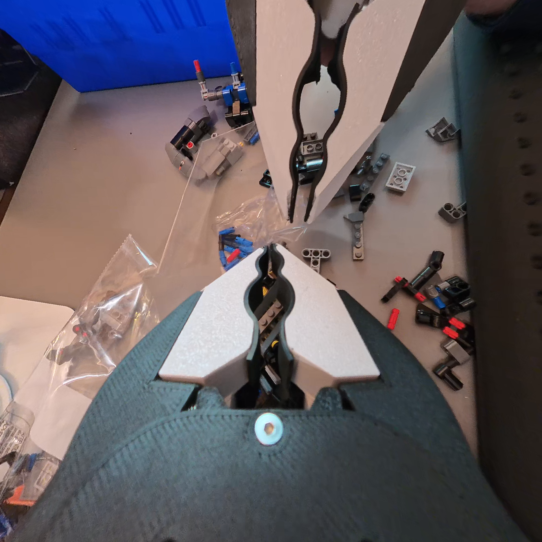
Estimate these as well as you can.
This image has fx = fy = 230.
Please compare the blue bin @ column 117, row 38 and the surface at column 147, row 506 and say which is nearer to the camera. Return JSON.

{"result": "surface at column 147, row 506"}

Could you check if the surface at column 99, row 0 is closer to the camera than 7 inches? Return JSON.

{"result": false}

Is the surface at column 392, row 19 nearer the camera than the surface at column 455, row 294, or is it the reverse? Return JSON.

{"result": "surface at column 392, row 19"}

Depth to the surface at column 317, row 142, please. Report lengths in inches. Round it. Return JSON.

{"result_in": 9}

